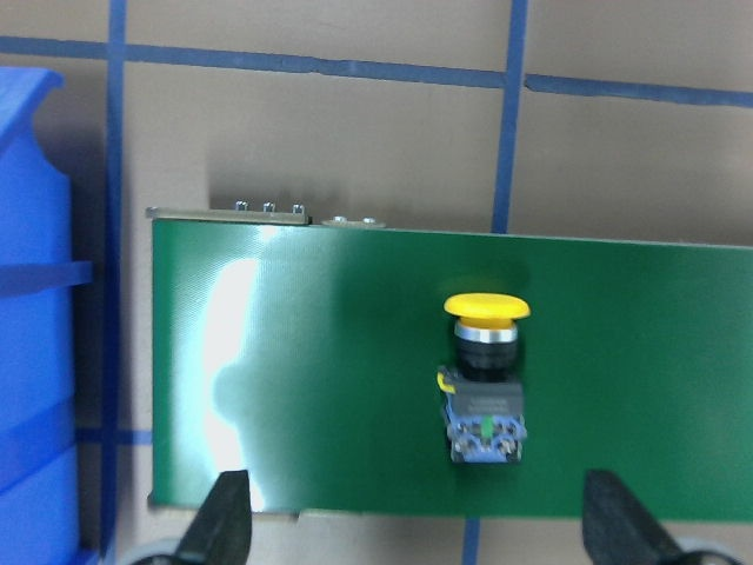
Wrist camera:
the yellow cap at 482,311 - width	1.8 cm.
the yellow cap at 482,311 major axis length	4.2 cm.
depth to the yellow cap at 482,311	26.9 cm.
